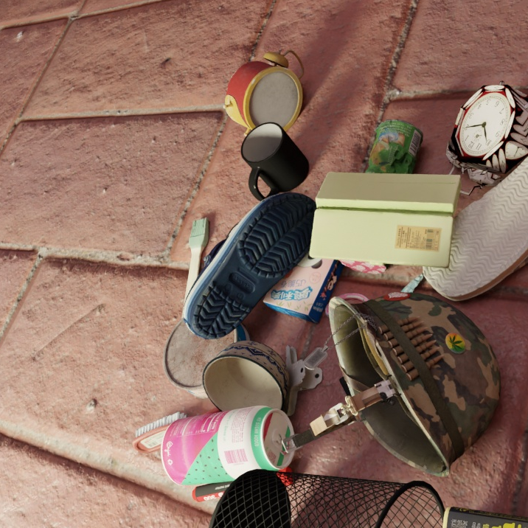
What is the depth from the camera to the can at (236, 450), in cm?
87.8
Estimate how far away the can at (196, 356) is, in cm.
99.9
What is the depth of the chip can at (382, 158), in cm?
96.5
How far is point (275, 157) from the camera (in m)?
1.043
